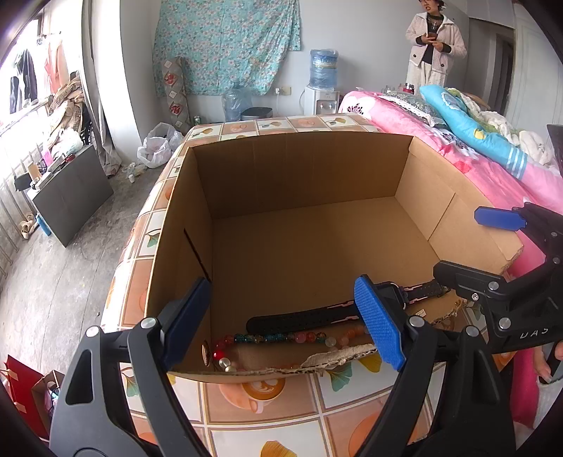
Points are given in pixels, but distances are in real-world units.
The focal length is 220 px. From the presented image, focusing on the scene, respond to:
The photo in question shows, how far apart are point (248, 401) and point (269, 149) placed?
10.87 inches

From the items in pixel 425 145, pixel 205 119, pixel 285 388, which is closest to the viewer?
pixel 285 388

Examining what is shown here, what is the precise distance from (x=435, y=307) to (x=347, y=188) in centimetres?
21.3

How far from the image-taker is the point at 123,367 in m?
0.149

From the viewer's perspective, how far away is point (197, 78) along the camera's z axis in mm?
1555

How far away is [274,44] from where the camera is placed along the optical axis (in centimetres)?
145.5

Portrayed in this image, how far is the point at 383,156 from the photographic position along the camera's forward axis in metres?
0.286

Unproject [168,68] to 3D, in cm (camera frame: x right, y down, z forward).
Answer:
(-95.9, -132.4, 126.8)

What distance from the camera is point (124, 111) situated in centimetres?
115.3

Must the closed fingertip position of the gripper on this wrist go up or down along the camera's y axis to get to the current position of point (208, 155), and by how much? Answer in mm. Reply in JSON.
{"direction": "up", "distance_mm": 120}

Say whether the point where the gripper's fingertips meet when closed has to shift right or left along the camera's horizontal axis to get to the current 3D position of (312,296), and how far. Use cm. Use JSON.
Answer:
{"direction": "right", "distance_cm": 3.4}

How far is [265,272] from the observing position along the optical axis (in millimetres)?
247

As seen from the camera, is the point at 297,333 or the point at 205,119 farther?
the point at 205,119

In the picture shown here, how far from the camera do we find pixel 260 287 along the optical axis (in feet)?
0.768

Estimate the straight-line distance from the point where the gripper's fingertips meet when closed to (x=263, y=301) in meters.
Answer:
0.104

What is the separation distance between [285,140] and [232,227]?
0.137 metres

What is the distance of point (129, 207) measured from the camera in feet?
3.628

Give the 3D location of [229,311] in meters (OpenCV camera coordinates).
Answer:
(-0.056, 0.091, 0.212)

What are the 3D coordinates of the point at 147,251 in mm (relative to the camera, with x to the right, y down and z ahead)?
(-192, 37, 266)

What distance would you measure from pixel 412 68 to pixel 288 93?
130.1 cm

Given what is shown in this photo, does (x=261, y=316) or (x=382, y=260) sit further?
(x=382, y=260)

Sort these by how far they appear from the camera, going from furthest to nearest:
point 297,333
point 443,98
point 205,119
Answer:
point 205,119 > point 443,98 > point 297,333

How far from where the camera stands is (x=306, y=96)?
180.6cm

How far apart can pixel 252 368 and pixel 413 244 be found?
0.263 meters

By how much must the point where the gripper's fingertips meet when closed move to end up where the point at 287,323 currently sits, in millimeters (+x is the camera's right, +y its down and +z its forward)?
(6, 62, 69)

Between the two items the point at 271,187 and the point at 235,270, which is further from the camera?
the point at 271,187

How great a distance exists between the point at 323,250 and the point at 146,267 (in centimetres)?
23.8
